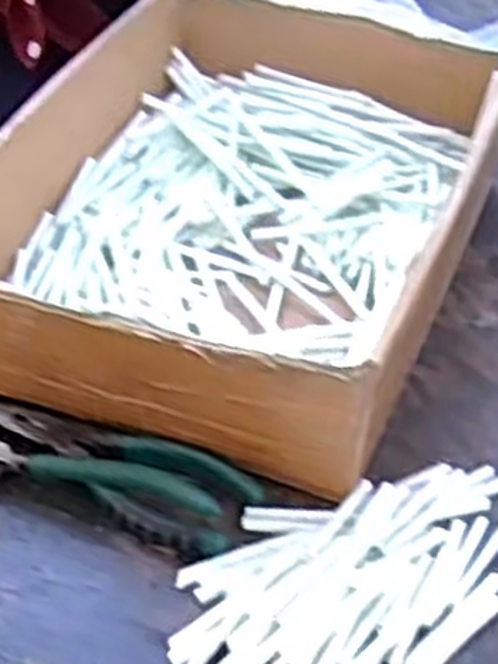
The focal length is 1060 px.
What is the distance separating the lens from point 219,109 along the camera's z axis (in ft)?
2.299

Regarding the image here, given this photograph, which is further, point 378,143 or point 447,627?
point 378,143

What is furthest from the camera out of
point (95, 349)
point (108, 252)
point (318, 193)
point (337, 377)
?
point (318, 193)

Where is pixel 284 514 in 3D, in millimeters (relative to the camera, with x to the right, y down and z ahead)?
(17, 86, 493)

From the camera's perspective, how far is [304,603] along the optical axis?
17.60 inches

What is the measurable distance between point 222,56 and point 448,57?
0.498 feet

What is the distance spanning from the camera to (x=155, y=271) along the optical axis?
603 mm

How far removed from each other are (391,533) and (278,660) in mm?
82

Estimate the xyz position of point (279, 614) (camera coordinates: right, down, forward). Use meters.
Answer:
(0.013, 0.121, 0.444)

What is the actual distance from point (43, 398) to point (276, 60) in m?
0.315

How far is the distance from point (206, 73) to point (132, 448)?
1.036 feet

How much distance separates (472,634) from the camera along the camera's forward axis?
0.452 m

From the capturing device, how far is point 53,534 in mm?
491

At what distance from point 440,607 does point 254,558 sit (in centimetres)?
8.5

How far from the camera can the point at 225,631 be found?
44.2 centimetres

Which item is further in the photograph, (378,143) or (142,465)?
(378,143)

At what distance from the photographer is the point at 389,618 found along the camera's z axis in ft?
1.475

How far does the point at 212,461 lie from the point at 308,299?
5.35 inches

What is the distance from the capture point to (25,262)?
59.3 centimetres

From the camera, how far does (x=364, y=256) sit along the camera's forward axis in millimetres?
631

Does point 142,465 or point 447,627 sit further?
point 142,465

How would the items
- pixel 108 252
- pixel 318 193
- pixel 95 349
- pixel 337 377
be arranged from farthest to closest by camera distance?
1. pixel 318 193
2. pixel 108 252
3. pixel 95 349
4. pixel 337 377

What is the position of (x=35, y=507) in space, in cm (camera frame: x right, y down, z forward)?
(-10.2, 8.4, 50.0)
